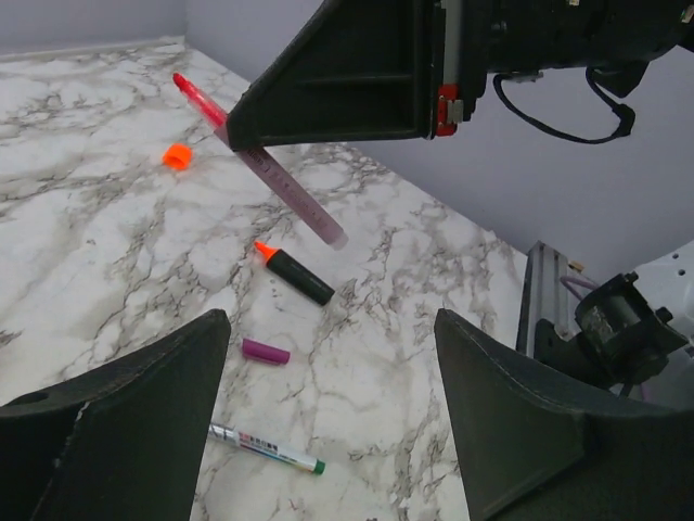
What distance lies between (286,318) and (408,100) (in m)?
0.273

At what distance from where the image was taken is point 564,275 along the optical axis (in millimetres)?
705

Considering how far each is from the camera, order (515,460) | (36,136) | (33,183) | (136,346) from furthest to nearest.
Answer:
(36,136) > (33,183) > (136,346) > (515,460)

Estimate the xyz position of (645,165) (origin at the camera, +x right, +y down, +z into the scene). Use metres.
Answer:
(0.436, -0.148, 0.621)

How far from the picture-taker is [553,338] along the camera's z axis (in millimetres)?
549

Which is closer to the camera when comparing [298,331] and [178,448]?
[178,448]

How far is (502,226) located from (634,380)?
38.5 cm

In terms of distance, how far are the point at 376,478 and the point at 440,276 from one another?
0.294m

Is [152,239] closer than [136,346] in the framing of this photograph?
No

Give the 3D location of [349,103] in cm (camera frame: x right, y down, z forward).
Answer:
(0.0, -6.9, 18.1)

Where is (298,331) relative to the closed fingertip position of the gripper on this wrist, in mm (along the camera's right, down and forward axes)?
(-42, 43, 253)

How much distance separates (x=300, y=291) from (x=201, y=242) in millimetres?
113

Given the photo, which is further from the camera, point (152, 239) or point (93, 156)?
point (93, 156)

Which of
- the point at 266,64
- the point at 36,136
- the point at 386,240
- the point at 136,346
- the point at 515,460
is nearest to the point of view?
the point at 515,460

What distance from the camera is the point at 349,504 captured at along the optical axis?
12.13 inches

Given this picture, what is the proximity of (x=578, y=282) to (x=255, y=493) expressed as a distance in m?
0.595

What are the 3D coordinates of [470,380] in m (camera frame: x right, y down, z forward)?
(0.030, 0.029, 0.107)

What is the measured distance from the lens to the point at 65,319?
1.045 ft

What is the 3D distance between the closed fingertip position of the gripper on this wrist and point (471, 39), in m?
0.116

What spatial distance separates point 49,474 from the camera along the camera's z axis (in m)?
0.061

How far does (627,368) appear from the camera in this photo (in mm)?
408

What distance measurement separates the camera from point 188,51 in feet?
2.426

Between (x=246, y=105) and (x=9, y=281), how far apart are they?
274 millimetres

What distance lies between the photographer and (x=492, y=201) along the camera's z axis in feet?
2.403

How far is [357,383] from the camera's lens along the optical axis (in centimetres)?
38.7

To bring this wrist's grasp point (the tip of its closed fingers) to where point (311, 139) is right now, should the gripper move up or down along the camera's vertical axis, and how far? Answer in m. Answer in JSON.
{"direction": "up", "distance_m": 0.073}

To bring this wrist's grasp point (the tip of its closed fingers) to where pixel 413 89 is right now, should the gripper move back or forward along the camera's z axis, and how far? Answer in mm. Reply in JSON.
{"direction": "forward", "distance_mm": 21}
